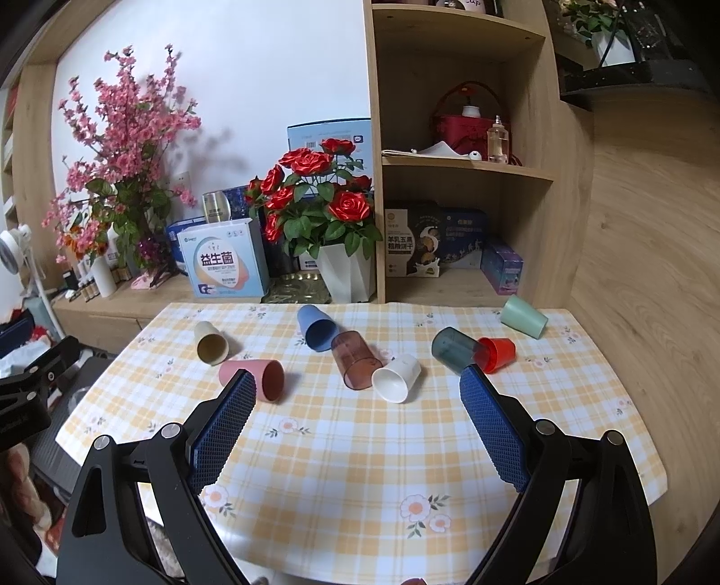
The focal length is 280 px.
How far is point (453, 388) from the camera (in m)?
0.448
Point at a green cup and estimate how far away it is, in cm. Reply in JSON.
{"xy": [518, 315], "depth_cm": 54.6}
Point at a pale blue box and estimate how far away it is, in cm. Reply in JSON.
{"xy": [223, 254], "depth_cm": 76.8}
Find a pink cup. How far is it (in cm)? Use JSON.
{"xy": [268, 372], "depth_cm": 44.6}
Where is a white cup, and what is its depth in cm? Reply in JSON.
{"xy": [393, 380], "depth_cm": 43.8}
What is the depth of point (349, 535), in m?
0.244
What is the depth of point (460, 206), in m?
0.888
